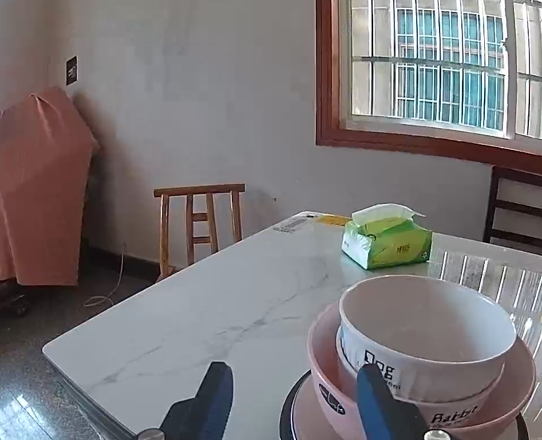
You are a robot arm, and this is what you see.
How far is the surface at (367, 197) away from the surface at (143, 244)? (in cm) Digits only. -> 141.5
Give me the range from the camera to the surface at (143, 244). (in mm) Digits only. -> 2105
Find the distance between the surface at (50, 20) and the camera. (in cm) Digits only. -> 212.7
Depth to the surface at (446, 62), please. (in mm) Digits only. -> 1249
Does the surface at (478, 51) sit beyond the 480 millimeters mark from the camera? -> Yes.
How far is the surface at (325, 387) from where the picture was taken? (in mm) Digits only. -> 168
